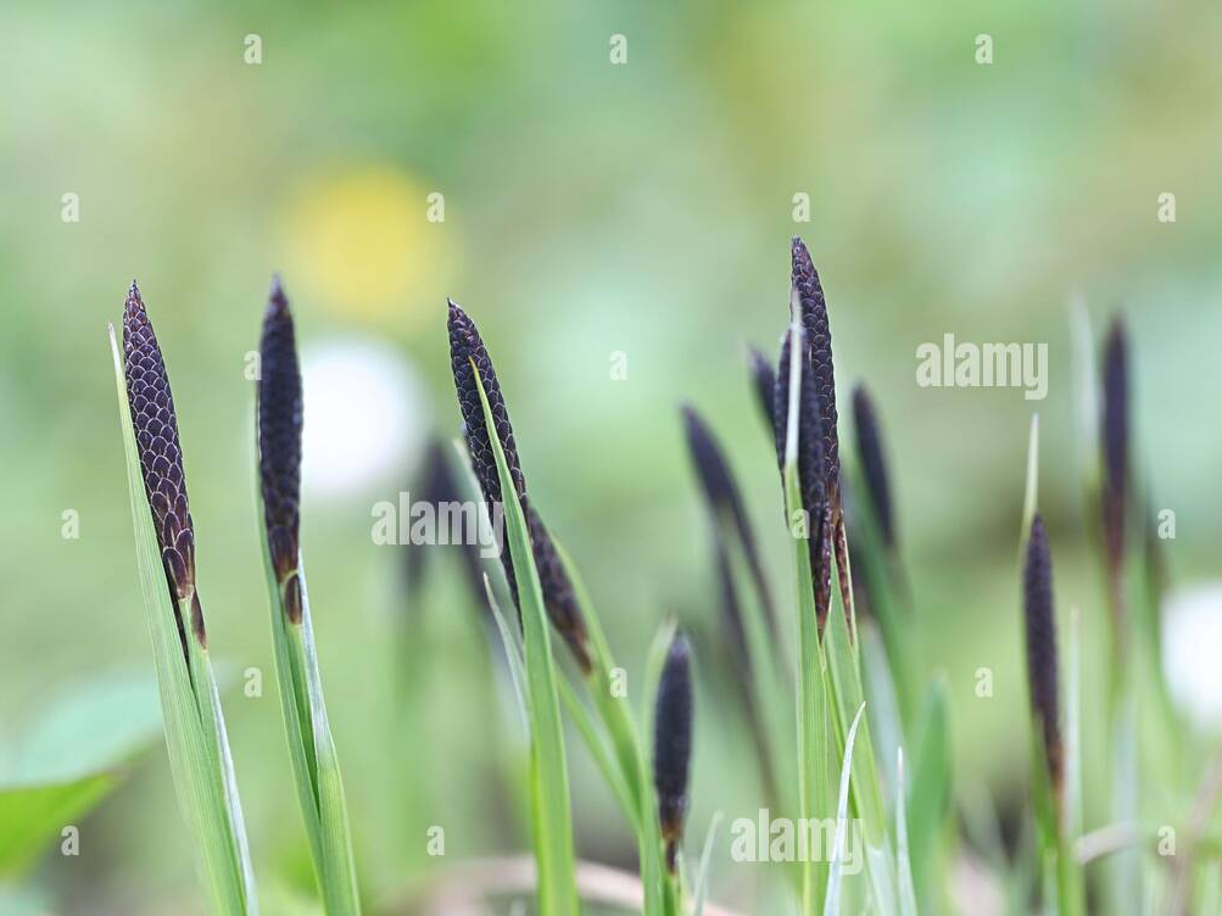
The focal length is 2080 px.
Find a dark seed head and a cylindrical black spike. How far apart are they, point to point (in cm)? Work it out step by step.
Dark seed head: at (816, 433), depth ~ 14.1 cm
Cylindrical black spike: at (158, 446), depth ~ 14.1 cm
Offset across the image ~ 4.5 cm
Depth offset = 14.1 - 14.1 = 0.0 cm
Total distance = sqrt(offset across the image**2 + depth offset**2) = sqrt(4.5**2 + 0.0**2) = 4.5 cm
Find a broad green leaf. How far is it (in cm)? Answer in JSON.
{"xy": [10, 828], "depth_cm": 17.7}
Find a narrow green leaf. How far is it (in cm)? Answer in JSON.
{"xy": [204, 769], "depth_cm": 14.4}
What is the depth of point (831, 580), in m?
0.143
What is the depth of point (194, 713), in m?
0.144
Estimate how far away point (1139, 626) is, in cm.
18.9
